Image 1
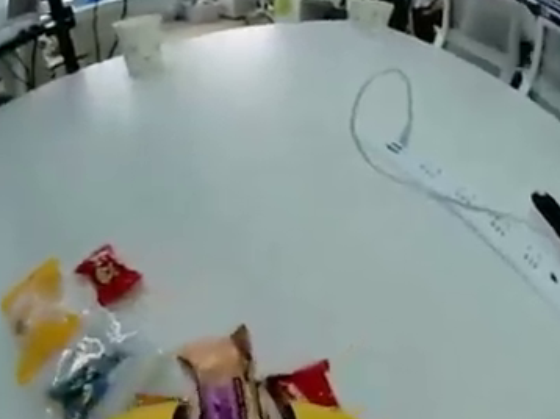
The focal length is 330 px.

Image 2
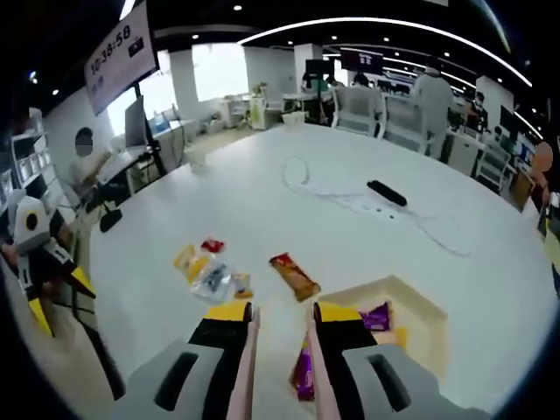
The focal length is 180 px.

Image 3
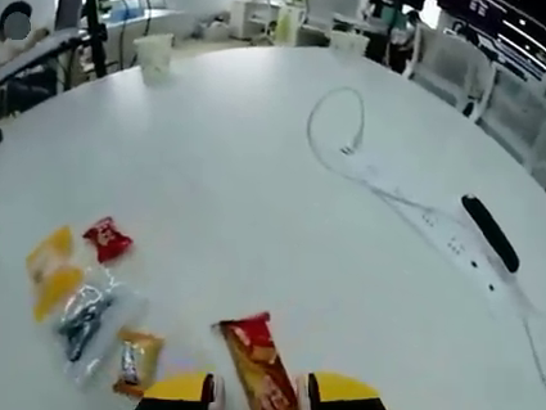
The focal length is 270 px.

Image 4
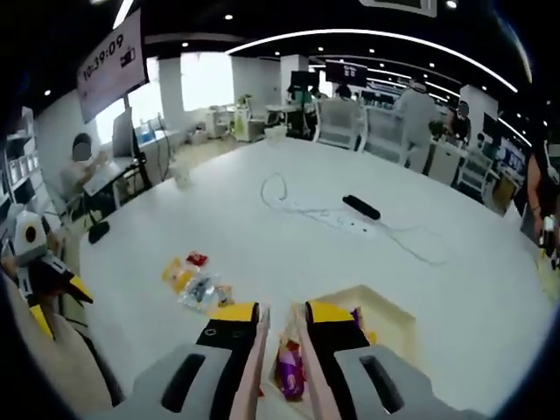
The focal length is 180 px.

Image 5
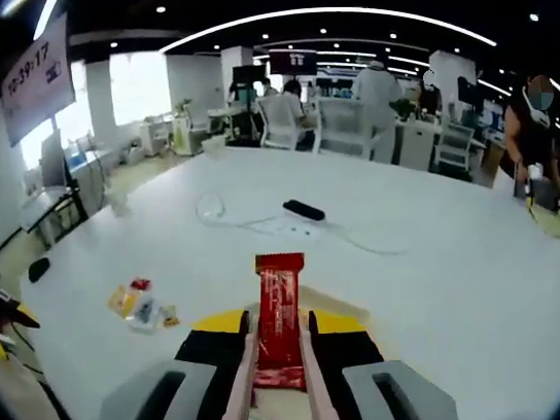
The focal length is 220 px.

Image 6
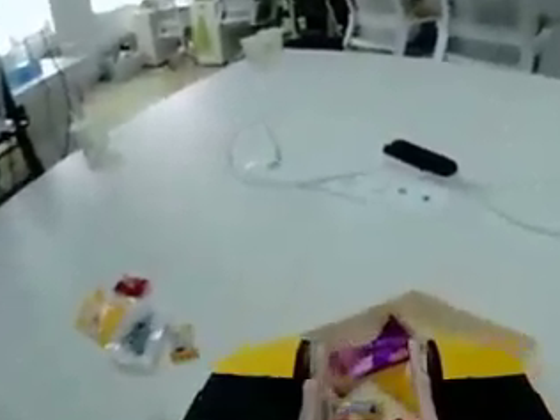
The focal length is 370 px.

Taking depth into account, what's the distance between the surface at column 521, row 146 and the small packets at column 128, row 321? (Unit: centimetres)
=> 58.4
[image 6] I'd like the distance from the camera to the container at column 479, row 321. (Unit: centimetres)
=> 25.9
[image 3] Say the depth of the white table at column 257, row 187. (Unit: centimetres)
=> 25.4
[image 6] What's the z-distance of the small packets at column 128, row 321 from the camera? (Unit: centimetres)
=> 35.1
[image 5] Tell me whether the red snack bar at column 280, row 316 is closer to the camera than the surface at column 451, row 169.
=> yes
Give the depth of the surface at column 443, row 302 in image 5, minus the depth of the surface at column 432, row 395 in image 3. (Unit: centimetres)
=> 14.5
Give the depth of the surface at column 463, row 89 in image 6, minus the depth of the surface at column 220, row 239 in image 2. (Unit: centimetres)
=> 35.4
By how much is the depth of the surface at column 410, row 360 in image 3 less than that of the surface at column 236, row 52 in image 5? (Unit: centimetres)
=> 479.7
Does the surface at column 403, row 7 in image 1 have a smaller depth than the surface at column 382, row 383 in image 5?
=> no
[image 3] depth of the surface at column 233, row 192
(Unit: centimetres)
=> 24.6
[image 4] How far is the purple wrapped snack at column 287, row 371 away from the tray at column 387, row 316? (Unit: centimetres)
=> 16.8
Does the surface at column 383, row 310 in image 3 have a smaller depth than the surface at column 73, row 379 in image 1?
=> no
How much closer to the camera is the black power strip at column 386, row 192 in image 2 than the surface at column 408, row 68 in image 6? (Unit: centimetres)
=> 43.7
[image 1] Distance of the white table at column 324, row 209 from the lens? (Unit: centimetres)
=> 24.3
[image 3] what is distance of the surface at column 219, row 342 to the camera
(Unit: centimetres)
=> 15.1
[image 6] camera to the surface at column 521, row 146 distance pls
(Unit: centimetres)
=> 48.7
